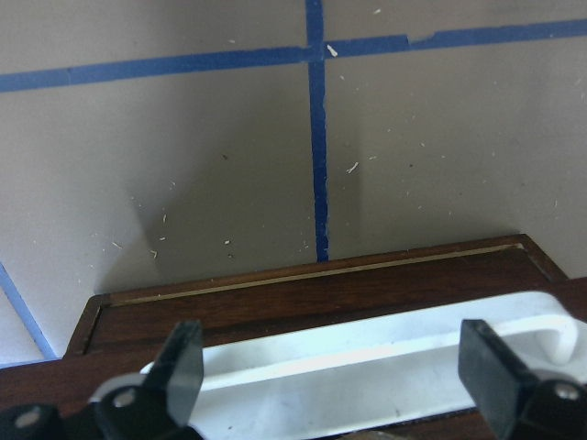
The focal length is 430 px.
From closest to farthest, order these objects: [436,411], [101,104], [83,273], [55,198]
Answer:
1. [436,411]
2. [101,104]
3. [55,198]
4. [83,273]

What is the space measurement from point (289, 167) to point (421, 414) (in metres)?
0.17

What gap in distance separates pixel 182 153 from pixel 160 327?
0.402ft

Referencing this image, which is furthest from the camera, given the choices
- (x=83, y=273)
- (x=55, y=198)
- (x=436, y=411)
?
(x=83, y=273)

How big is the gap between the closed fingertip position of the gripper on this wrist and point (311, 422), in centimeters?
10.4

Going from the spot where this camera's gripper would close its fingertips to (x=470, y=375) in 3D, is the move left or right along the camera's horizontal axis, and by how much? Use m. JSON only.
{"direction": "right", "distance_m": 0.042}

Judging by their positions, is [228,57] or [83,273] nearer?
[228,57]

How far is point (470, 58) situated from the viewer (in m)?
0.26

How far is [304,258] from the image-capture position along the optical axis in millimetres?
336

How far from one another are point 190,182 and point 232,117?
0.06 m

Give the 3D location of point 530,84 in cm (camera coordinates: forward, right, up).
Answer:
(27.6, 14.8, 8.7)

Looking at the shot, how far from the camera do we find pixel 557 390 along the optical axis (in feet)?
0.33

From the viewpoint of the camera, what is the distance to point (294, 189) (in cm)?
30.1

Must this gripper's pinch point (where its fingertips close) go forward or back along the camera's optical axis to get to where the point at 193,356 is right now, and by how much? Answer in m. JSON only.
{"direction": "back", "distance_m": 0.030}

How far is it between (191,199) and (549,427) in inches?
9.97

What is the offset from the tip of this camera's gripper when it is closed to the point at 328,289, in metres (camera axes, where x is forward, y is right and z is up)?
(0.156, 0.009, -0.013)

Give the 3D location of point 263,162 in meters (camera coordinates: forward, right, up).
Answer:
(0.287, -0.025, 0.038)

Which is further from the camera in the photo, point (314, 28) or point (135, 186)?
point (135, 186)

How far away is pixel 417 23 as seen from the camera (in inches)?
9.76

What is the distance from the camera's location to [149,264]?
0.32 meters

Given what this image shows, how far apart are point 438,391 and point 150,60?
9.69 inches

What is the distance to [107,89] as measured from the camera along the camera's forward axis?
0.25 m

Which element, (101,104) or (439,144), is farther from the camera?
(439,144)

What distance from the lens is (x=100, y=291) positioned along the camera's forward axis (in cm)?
33.3

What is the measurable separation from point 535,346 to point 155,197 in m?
0.25

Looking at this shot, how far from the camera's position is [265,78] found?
0.841ft

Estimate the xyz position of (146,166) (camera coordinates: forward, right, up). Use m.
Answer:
(0.279, -0.101, 0.034)
